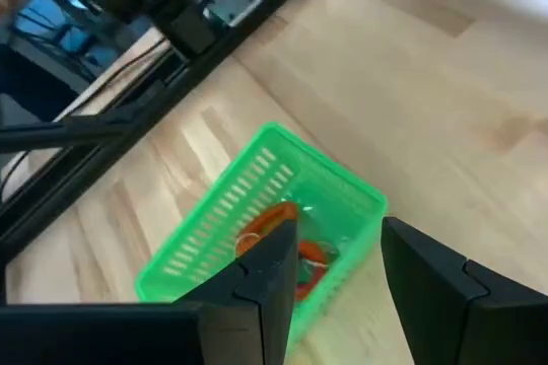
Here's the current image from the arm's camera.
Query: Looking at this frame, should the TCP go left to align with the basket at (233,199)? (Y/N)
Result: Y
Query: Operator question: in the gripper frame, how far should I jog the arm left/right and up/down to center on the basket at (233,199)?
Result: Move 7.1 centimeters left and 4.5 centimeters down.
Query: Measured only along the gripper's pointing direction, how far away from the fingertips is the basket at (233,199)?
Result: Roughly 13.2 centimeters ahead of the tips.
